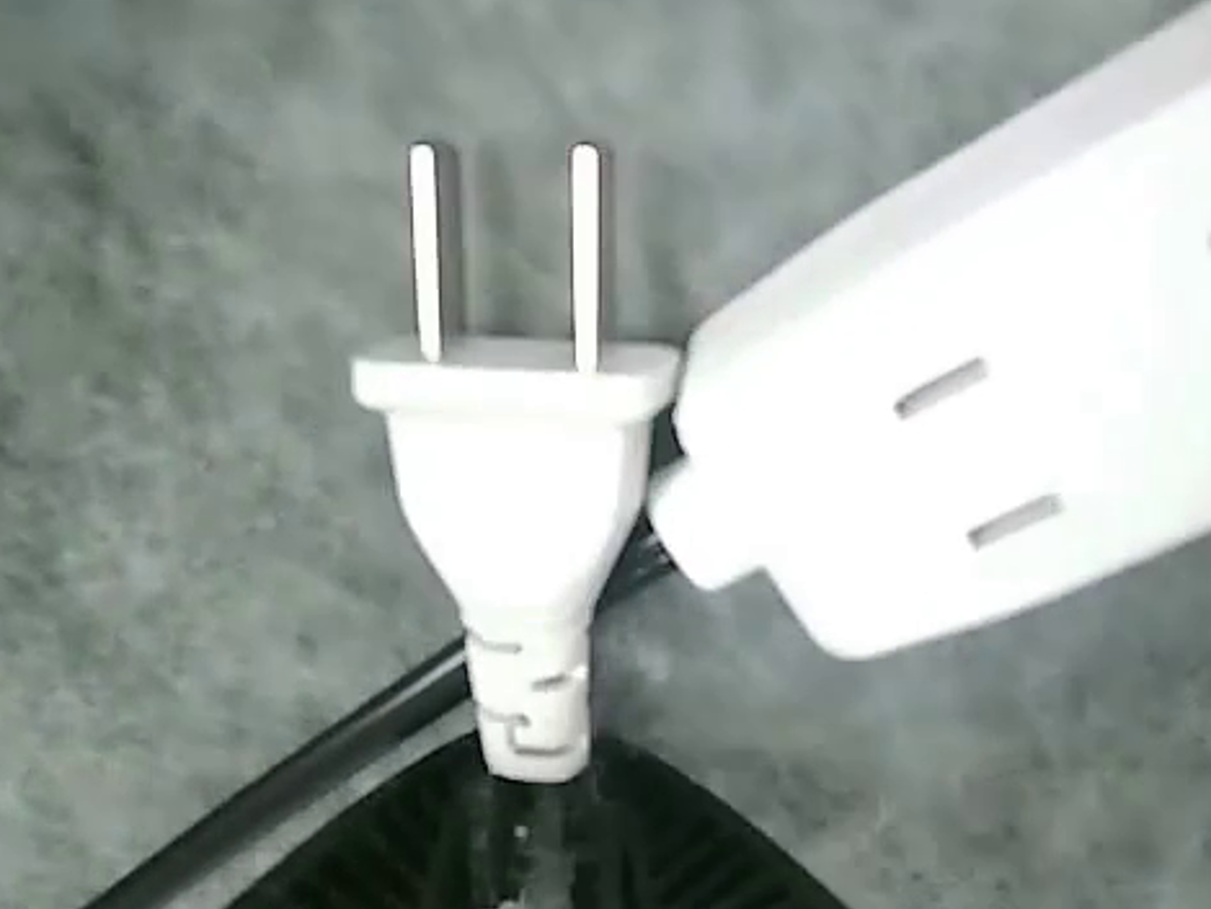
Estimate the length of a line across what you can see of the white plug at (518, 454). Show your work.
Real size ≈ 2.1 cm
Endpoints: (388, 424), (644, 484)
Apparent size = √((644 - 388)² + (484 - 424)²) = 263 px
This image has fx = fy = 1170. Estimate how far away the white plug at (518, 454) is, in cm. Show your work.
Distance from the camera = focal length · real size / apparent size = 1170 · 2.1 / 263 = 9.3 cm
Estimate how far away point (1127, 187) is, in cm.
8.1
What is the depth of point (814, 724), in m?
0.127
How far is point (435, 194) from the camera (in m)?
0.093
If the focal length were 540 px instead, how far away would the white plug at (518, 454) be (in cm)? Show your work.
Distance from the camera = focal length · real size / apparent size = 540 · 2.1 / 263 = 4.3 cm
